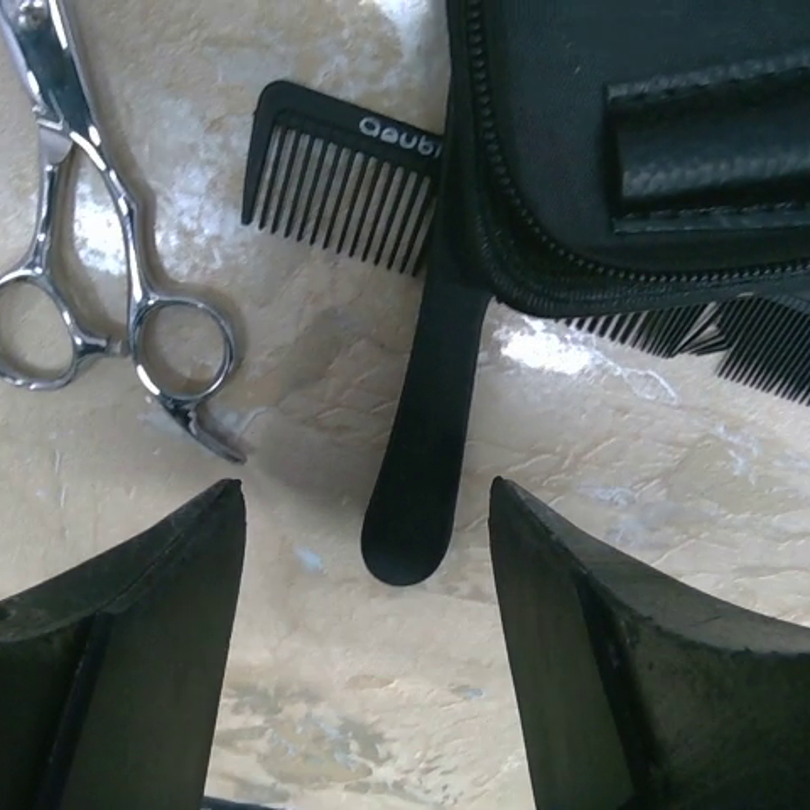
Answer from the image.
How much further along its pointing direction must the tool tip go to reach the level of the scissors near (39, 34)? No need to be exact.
about 5cm
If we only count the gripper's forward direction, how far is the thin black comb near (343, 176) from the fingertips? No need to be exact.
about 4cm
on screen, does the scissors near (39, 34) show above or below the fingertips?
above
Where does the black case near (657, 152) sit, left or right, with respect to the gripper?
right
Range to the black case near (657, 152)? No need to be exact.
about 11cm
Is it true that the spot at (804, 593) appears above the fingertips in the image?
no
